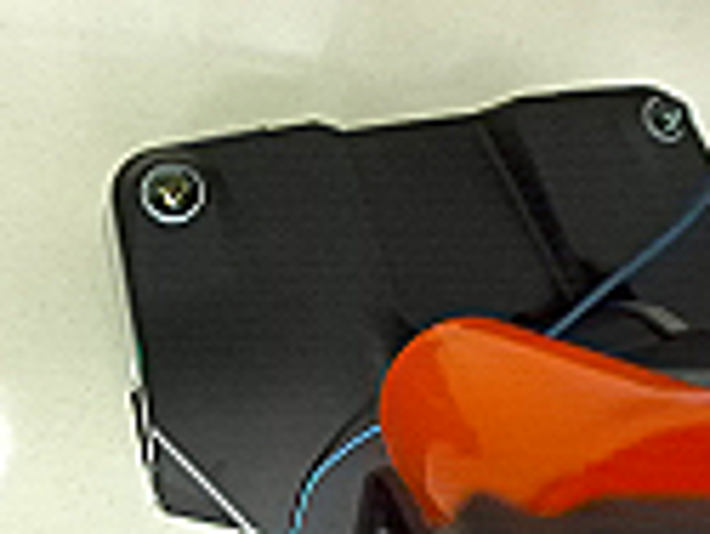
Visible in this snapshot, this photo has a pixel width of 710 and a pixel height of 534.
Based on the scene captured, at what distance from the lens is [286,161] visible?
1.552ft

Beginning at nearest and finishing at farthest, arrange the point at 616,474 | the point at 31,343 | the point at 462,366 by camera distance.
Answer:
the point at 616,474
the point at 462,366
the point at 31,343

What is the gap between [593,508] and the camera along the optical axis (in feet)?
0.335

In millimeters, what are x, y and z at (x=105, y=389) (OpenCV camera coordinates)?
(-332, 163, 659)

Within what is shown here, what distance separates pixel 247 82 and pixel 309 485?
0.629 m

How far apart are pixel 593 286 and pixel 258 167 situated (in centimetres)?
33.9

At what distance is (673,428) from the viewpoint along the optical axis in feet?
0.374

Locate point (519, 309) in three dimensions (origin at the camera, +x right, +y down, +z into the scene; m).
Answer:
(0.157, 0.041, 0.510)

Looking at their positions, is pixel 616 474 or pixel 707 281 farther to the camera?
pixel 707 281

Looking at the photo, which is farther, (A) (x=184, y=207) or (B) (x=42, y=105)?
(B) (x=42, y=105)

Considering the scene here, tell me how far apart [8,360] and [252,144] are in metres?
0.449

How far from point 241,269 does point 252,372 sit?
0.087 meters

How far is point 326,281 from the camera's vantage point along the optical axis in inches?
17.51

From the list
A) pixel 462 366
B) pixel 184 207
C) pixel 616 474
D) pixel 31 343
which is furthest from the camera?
pixel 31 343

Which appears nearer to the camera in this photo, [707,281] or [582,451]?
[582,451]

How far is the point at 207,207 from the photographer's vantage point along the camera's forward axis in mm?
441

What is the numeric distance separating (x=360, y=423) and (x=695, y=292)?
377 millimetres

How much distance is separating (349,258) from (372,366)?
0.095 meters

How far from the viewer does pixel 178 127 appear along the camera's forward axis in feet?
2.538

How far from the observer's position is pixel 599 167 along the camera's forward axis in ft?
1.860

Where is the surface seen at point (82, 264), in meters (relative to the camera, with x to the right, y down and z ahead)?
(-0.373, -0.004, 0.677)

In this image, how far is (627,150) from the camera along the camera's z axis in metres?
0.584

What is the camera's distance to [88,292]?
675 mm
